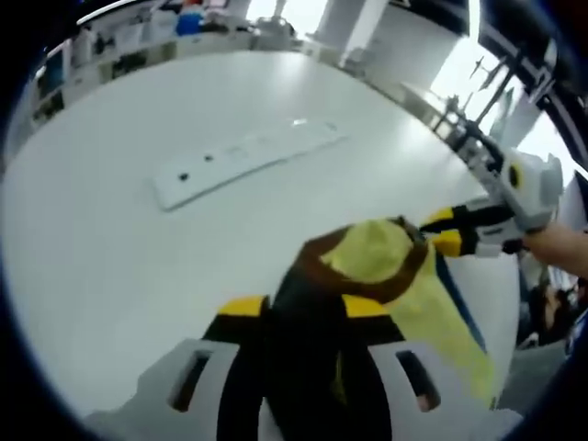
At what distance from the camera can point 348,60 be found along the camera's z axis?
257.7cm

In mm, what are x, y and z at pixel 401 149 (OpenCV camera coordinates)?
(203, -133, 348)

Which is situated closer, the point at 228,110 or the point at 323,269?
the point at 323,269

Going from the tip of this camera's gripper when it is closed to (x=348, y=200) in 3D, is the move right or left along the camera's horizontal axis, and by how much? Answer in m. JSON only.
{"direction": "right", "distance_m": 0.055}

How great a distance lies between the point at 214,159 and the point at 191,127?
8.0 centimetres

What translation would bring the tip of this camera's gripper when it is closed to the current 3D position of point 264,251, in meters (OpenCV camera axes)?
(-0.028, -0.021, 0.029)

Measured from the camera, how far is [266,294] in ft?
0.441

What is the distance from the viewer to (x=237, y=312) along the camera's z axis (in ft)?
0.278

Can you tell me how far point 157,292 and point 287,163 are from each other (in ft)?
0.609

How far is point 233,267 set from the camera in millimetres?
138

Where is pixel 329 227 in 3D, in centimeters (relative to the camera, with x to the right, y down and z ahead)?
(2.6, 1.2, 18.5)

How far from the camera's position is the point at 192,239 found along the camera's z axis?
139mm

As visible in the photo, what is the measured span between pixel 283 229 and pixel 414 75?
16.090 feet

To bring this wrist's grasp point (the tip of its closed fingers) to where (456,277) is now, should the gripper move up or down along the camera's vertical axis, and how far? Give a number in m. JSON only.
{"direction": "down", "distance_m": 0.037}

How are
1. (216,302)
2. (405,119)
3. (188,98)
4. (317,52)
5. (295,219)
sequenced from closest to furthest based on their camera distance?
(216,302) → (295,219) → (188,98) → (405,119) → (317,52)

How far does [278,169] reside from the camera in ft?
0.689

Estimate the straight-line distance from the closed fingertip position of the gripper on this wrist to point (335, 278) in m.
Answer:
0.026

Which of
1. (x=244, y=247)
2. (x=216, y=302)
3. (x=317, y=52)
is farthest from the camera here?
(x=317, y=52)

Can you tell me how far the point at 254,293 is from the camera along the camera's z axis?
13.2 cm

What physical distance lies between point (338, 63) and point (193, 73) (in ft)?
11.468

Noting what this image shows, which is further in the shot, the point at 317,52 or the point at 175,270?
the point at 317,52

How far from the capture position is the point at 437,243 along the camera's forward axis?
0.170m

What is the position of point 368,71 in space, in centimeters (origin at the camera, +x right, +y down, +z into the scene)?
(158.8, -339.6, 352.0)

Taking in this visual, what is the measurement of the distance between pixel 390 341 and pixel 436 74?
4.996 metres

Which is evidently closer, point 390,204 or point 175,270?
point 175,270

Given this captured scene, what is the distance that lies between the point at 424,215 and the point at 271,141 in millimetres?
238

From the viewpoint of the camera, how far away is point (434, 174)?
1.123ft
